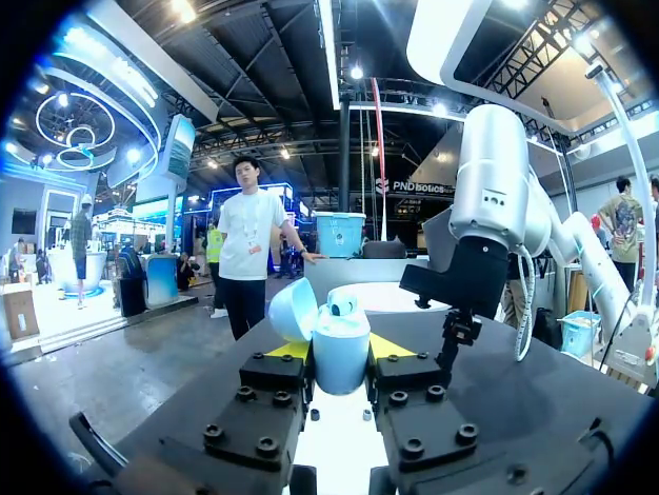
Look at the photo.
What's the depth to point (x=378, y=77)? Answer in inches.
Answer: 102.0 in
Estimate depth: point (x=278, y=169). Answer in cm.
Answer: 589.3 cm
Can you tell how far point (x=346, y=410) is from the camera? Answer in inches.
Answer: 8.4 in
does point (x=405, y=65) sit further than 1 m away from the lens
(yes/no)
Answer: yes
